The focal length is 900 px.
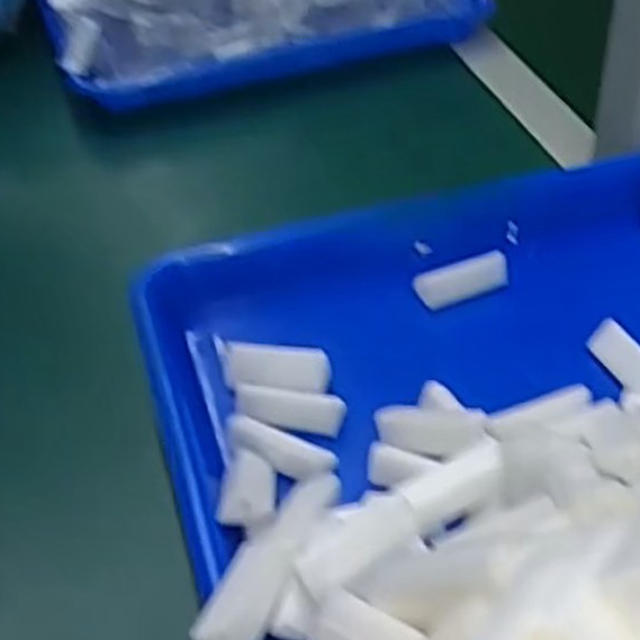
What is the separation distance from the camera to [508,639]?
0.212 metres

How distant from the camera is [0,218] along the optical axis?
732mm

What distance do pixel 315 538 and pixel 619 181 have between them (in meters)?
0.294

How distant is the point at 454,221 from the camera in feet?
1.627

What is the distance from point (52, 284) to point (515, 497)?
0.543 metres

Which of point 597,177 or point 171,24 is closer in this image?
point 597,177

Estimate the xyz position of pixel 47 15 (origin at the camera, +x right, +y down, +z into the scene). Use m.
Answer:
(-0.205, -0.229, 0.759)

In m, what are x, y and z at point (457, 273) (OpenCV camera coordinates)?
(0.071, -0.023, 0.461)

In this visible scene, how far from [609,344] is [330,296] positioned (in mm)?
149

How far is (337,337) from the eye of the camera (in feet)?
1.596

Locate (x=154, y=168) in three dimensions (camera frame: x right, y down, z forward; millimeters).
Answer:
(-117, -107, 695)

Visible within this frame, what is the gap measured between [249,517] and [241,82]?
0.458 meters

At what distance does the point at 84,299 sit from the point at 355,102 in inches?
10.67

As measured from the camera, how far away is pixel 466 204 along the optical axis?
0.507m

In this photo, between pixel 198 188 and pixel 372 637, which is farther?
pixel 198 188

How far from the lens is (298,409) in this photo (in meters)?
0.395

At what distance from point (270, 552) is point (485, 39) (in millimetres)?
567

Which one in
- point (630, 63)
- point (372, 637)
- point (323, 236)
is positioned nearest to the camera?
point (372, 637)

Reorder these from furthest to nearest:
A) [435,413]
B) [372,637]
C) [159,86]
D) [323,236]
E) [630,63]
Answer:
[159,86], [630,63], [323,236], [435,413], [372,637]

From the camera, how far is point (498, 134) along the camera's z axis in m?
0.675

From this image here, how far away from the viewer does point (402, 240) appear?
488 mm

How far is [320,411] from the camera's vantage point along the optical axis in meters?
0.394

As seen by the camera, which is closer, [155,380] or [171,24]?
[155,380]
